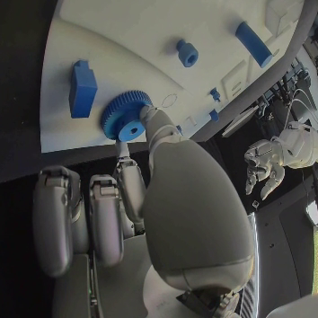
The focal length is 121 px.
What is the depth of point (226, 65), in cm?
14.1
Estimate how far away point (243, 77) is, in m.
0.18
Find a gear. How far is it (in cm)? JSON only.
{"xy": [125, 118], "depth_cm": 11.7}
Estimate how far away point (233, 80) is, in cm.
17.5
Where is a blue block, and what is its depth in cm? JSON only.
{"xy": [81, 88], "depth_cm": 5.4}
